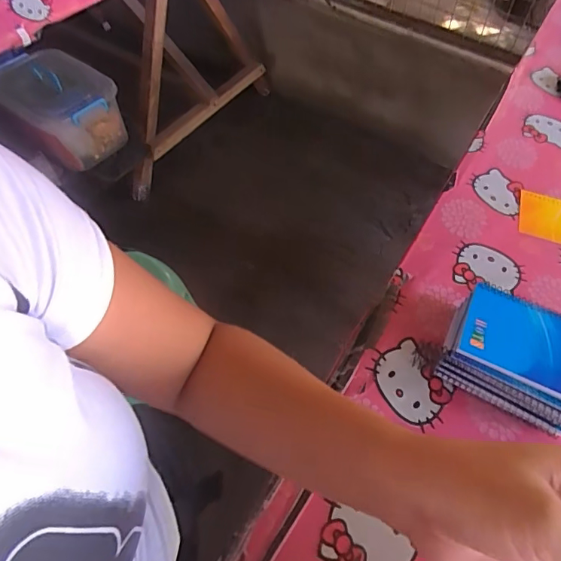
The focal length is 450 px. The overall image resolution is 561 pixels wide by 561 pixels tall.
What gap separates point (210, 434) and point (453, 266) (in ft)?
1.194

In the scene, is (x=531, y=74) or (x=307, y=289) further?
(x=307, y=289)

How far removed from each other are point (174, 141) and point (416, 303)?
1327mm

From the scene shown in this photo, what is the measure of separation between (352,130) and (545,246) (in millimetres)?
1466

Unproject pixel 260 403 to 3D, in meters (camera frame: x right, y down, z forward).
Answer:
(-0.012, 0.078, 0.308)

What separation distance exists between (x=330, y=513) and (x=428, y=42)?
1548 mm

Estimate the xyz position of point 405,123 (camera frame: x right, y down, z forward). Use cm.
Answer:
(51.7, -64.7, 176.0)

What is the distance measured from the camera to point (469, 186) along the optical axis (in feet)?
2.021

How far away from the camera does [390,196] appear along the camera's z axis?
1.841m

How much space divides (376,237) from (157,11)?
1.022 meters

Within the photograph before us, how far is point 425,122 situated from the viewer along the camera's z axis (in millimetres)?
1698

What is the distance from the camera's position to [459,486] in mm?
207

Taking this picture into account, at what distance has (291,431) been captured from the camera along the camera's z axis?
0.293 metres

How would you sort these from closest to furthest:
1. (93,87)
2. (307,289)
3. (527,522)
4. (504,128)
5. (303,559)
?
1. (527,522)
2. (303,559)
3. (504,128)
4. (93,87)
5. (307,289)

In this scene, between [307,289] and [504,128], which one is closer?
[504,128]

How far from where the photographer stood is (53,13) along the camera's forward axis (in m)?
0.958

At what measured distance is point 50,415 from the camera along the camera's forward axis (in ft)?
0.661

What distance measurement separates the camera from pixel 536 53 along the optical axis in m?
0.776

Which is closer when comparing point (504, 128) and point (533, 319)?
point (533, 319)

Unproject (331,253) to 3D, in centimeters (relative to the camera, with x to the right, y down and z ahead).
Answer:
(19.9, -10.8, 170.2)

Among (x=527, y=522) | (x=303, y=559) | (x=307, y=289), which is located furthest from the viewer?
(x=307, y=289)

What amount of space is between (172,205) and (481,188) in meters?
1.369

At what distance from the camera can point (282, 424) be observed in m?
0.298
